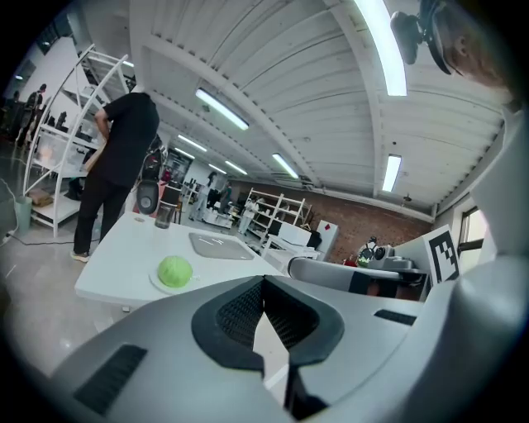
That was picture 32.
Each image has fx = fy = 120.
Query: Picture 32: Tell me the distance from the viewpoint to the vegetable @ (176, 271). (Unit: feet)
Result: 0.9 feet
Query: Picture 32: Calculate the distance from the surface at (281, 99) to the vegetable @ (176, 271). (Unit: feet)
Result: 8.5 feet
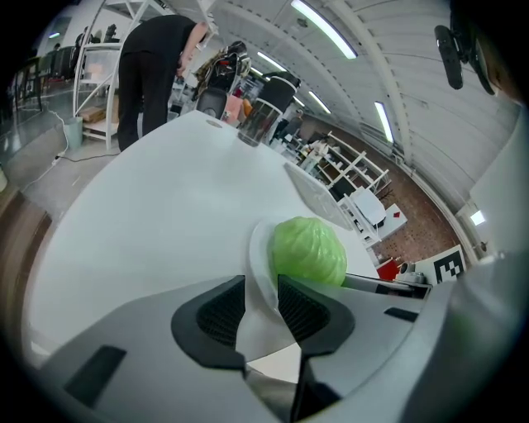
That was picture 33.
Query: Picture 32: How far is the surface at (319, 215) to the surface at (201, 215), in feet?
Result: 12.7 feet
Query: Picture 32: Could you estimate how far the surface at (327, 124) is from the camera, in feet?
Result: 6.0 feet
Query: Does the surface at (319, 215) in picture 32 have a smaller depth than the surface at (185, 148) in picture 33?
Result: No
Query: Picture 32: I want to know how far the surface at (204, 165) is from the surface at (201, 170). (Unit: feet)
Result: 0.8 feet
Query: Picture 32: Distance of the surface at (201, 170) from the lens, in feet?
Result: 17.5 feet
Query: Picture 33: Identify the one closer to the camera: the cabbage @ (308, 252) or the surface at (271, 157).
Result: The cabbage @ (308, 252)
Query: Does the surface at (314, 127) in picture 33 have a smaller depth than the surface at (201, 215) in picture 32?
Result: No
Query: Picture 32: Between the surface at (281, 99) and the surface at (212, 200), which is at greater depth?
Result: The surface at (212, 200)
